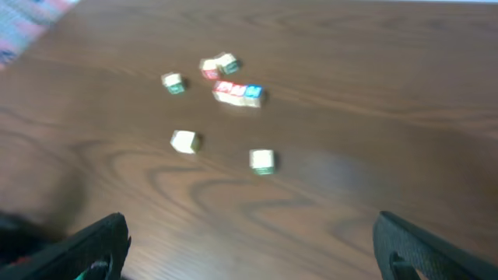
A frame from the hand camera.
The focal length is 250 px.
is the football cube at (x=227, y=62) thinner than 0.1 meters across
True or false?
True
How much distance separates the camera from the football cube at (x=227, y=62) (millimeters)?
Approx. 544 millimeters
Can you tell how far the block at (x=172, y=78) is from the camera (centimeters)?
Approx. 55.1 centimeters
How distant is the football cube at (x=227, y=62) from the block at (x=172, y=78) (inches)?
Approx. 5.0 inches
